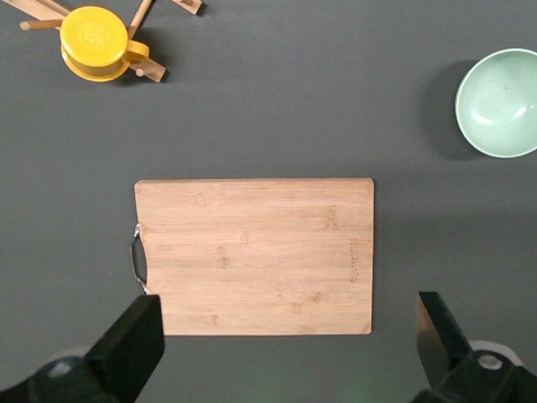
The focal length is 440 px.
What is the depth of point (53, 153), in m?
0.60
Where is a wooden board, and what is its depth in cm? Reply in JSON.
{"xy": [251, 258], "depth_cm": 62.5}
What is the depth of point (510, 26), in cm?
56.5
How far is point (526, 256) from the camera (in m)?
0.64
